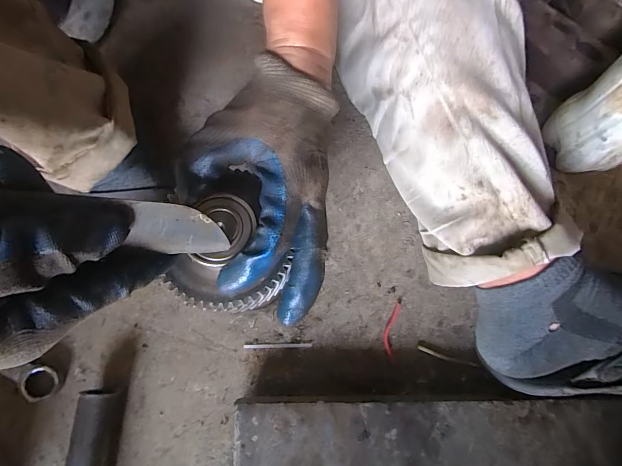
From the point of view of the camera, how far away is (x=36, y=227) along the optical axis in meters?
0.14

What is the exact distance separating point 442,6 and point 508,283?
0.725ft

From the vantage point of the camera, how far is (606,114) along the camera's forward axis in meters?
0.34

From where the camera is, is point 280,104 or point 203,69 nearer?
point 280,104

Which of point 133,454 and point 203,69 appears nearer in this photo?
point 133,454

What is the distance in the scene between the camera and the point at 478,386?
0.34m

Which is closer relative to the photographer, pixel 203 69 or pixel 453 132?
pixel 453 132

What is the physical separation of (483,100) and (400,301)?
0.700 feet

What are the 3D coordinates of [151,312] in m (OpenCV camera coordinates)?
(-0.168, 0.084, 0.360)

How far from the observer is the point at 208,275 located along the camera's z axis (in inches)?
9.16

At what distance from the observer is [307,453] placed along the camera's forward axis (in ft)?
0.98

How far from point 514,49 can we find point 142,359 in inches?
16.84

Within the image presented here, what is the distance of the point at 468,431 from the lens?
30.9cm

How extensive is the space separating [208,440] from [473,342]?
28.3cm

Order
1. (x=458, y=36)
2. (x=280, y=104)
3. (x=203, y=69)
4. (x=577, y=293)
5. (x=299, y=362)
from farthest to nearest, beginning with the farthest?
(x=203, y=69) > (x=299, y=362) > (x=577, y=293) > (x=458, y=36) > (x=280, y=104)

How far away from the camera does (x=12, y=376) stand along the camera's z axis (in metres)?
0.33

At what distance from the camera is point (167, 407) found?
0.34 m

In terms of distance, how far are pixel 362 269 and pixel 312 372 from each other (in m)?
0.12

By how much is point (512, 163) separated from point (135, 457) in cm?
41.9

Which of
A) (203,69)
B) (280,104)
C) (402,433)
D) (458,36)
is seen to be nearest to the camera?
(280,104)

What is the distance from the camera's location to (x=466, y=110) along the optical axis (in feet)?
0.82

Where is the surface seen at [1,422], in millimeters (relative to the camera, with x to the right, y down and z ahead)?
(-298, 183, 330)

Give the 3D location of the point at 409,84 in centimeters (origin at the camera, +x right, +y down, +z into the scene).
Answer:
(7.6, -11.5, 26.5)
